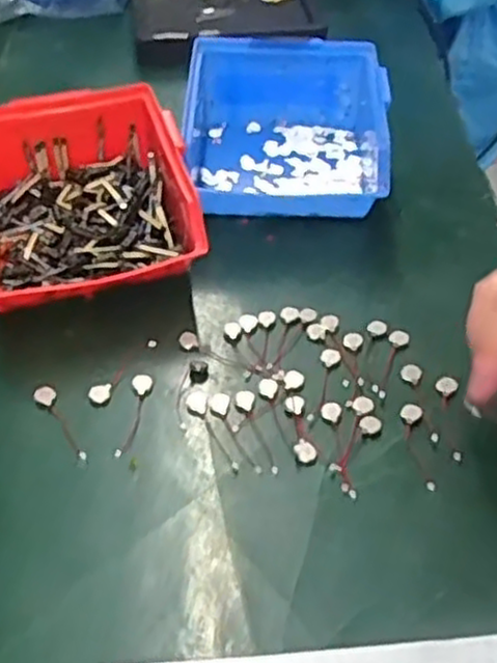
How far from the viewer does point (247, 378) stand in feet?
1.290

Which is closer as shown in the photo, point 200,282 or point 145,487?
point 145,487

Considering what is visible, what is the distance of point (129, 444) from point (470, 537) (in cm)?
15.9

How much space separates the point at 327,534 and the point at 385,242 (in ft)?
0.632

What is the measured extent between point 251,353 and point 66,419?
99mm

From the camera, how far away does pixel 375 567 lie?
328mm

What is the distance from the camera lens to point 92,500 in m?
0.344

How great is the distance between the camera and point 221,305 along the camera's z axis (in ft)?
1.383

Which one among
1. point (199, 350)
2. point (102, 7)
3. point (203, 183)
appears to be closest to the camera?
point (199, 350)

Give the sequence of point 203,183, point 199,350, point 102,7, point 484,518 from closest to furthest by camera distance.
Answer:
point 484,518 < point 199,350 < point 203,183 < point 102,7

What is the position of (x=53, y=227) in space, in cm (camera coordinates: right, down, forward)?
(-11.4, -6.1, 44.4)

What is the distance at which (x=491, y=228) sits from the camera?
0.458 m

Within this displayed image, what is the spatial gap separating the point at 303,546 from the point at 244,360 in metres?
0.105

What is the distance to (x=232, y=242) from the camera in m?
0.464

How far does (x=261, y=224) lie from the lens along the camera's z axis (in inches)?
18.68

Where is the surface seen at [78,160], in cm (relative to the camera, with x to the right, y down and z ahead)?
(-10.6, -10.7, 46.9)

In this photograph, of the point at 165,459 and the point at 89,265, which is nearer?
the point at 165,459

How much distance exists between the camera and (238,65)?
1.669 feet

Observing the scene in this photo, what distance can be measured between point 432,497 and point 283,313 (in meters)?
0.127

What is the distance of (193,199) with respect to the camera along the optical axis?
1.301 feet

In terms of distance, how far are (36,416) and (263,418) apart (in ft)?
0.359

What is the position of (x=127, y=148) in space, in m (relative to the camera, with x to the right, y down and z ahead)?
(-0.075, -0.114, 0.468)
